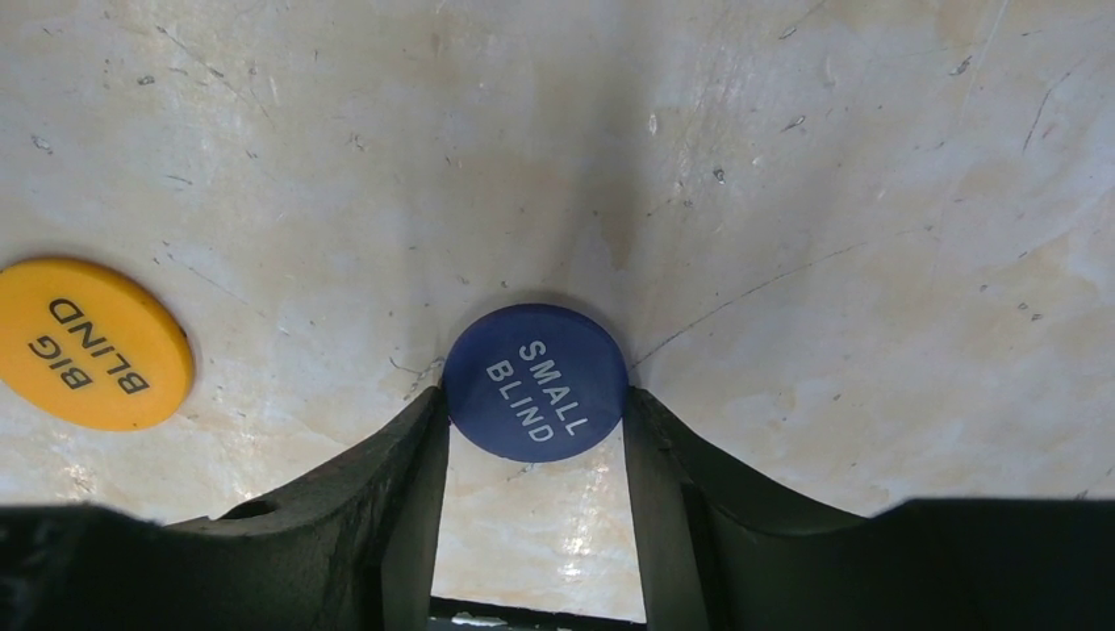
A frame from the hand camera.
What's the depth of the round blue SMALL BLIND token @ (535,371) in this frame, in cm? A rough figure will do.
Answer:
14 centimeters.
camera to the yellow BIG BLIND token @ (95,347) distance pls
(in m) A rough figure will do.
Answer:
0.14 meters.
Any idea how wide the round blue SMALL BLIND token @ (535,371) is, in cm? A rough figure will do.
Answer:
5 centimeters.
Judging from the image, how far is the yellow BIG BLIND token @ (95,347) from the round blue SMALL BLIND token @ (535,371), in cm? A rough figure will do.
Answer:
11 centimeters.
